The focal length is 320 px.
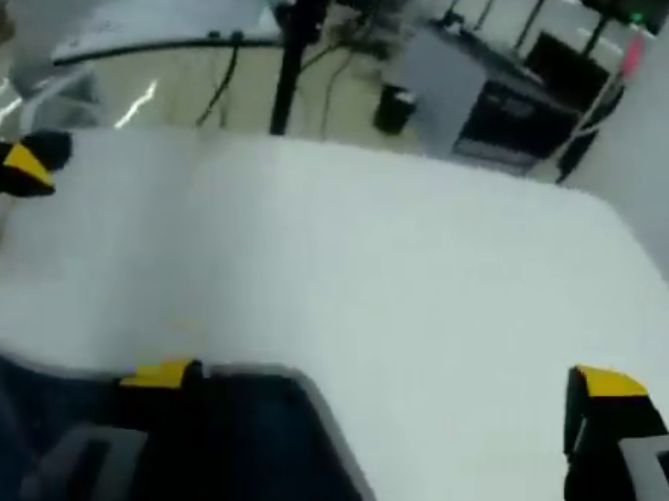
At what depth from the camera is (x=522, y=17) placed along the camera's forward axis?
2636 millimetres

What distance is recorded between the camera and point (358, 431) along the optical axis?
18.8 centimetres

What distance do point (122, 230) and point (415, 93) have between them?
225.1cm

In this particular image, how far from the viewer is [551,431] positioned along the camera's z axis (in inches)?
7.91

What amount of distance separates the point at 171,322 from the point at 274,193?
0.533 feet

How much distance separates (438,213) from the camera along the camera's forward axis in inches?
14.14

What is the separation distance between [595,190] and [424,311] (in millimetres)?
2412

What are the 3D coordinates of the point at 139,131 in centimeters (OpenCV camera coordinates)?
(-24.4, -13.6, 32.2)

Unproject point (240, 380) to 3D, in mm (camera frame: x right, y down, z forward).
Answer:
(-61, 83, 189)

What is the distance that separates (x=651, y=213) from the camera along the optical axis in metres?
1.375

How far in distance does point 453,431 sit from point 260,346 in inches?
5.92

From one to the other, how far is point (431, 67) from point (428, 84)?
0.123 meters

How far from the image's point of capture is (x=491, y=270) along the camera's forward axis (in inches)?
12.48

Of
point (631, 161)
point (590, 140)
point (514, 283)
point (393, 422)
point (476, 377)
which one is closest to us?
point (393, 422)

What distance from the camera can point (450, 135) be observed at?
1.831 m

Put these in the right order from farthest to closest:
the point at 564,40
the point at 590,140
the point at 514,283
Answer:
1. the point at 564,40
2. the point at 590,140
3. the point at 514,283

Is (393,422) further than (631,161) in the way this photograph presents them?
No

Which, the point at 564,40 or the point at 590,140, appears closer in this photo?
the point at 590,140

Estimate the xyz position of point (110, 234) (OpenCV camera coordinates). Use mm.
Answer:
(-197, -9, 232)

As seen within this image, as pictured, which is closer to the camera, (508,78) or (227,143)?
(227,143)

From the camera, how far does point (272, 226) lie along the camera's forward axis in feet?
0.938

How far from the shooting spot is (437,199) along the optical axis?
14.82 inches

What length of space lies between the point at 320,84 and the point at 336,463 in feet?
8.784
